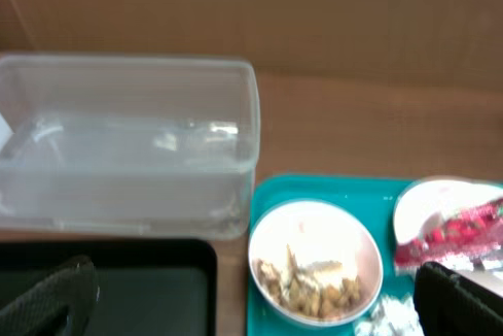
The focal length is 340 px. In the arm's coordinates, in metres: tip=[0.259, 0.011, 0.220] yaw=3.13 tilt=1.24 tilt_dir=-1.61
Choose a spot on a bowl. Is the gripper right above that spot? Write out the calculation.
Bowl: at (308, 225)
Going straight down, the gripper lands: below the picture
Error right in the picture ≈ 0.068 m
Error up in the picture ≈ 0.152 m
Picture right, in the arm's axes = (cos(yaw), sin(yaw)) = (cos(3.13), sin(3.13)) = (-1.000, 0.012)
Picture up, in the arm's axes = (-sin(yaw), cos(yaw)) = (-0.012, -1.000)
Move = error right * picture right + error up * picture up = 0.068 * (-1.000, 0.012) + 0.152 * (-0.012, -1.000) = (-0.070, -0.151) m
Goal = tip + move = (0.259, 0.011) + (-0.070, -0.151) = (0.189, -0.140) m
Length of the move = sqrt((-0.070)^2 + (-0.151)^2) = 0.166 m
Lined up (within 0.02 m)? 0.166 >= 0.02, so no
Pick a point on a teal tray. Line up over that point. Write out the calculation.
Teal tray: at (364, 195)
Going straight down, the gripper lands: below the picture
Error right in the picture ≈ 0.151 m
Error up in the picture ≈ 0.216 m
Picture right, in the arm's axes = (cos(yaw), sin(yaw)) = (cos(3.13), sin(3.13)) = (-1.000, 0.012)
Picture up, in the arm's axes = (-sin(yaw), cos(yaw)) = (-0.012, -1.000)
Move = error right * picture right + error up * picture up = 0.151 * (-1.000, 0.012) + 0.216 * (-0.012, -1.000) = (-0.154, -0.214) m
Goal = tip + move = (0.259, 0.011) + (-0.154, -0.214) = (0.105, -0.203) m
Length of the move = sqrt((-0.154)^2 + (-0.214)^2) = 0.264 m
Lined up before the move (within 0.02 m)? 0.264 >= 0.02, so no
